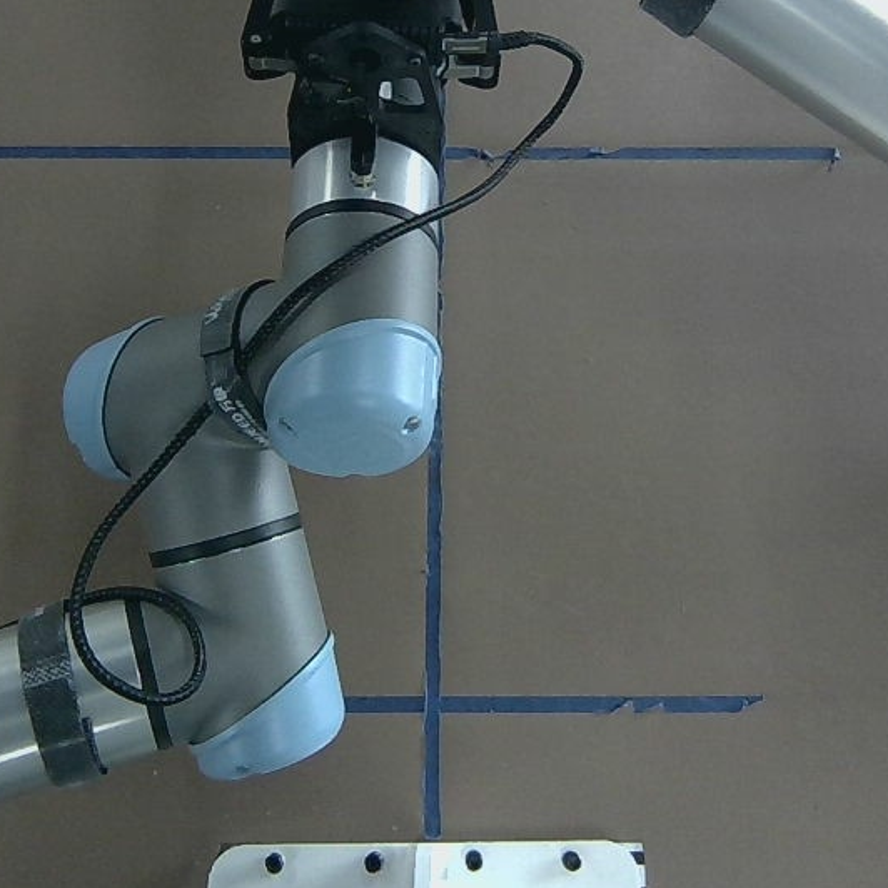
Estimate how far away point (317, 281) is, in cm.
52.3
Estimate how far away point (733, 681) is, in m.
0.763
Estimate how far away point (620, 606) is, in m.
0.783
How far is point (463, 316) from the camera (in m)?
0.853
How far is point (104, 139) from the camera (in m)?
0.899
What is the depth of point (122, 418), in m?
0.561
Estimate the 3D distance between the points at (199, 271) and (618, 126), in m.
0.338
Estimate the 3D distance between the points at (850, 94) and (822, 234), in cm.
49.4
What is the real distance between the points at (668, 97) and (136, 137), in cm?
41.5
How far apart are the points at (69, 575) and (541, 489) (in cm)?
32.4
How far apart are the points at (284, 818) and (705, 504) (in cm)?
34.1
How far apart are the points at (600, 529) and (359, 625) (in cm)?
17.4
